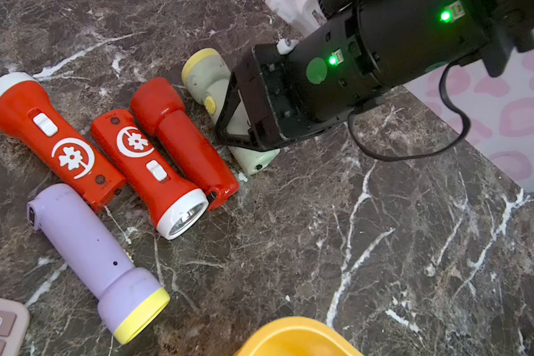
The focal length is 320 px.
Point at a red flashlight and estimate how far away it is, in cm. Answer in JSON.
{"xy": [175, 201], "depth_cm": 25.0}
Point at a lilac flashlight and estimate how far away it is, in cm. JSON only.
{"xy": [133, 299], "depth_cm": 21.7}
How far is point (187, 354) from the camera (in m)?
0.255
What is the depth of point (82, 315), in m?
0.246
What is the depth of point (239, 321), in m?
0.276
